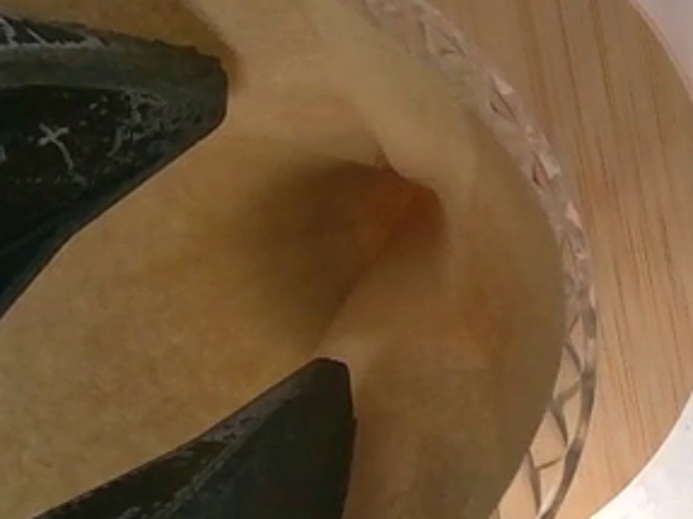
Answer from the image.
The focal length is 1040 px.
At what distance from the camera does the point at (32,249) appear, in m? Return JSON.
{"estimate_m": 0.136}
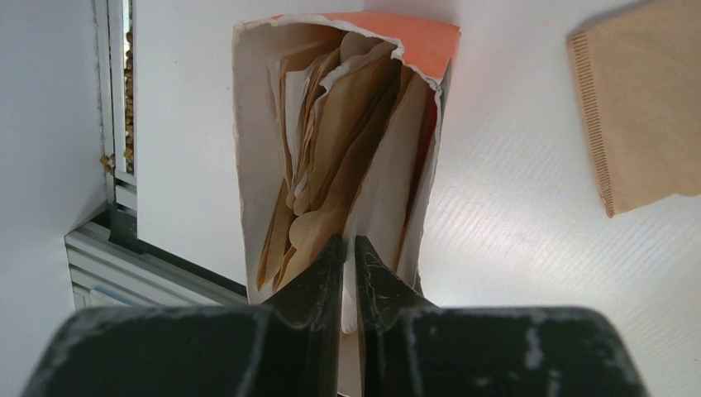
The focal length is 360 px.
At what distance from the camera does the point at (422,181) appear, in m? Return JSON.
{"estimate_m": 0.148}
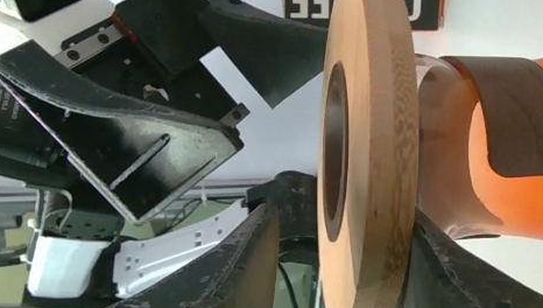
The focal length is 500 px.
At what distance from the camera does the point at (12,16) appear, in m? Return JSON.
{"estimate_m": 0.281}
